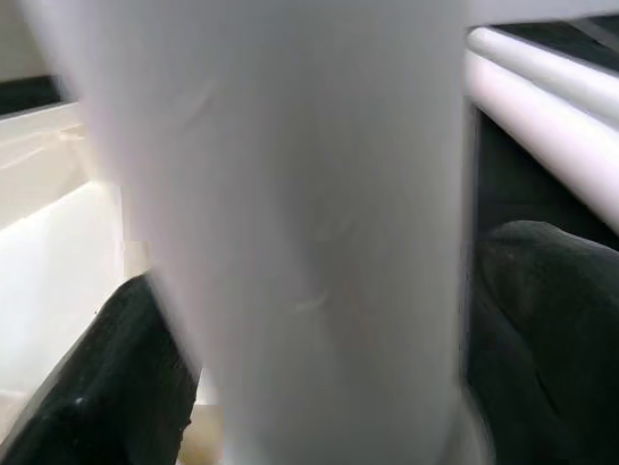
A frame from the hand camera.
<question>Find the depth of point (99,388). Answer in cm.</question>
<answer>~6.0 centimeters</answer>
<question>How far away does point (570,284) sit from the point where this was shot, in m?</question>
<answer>~0.070 meters</answer>
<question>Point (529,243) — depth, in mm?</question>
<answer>~79 millimeters</answer>
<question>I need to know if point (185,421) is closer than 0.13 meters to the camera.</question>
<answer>yes</answer>
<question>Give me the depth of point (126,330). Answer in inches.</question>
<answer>~2.6 inches</answer>
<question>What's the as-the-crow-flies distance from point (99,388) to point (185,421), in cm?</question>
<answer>~2.2 centimeters</answer>
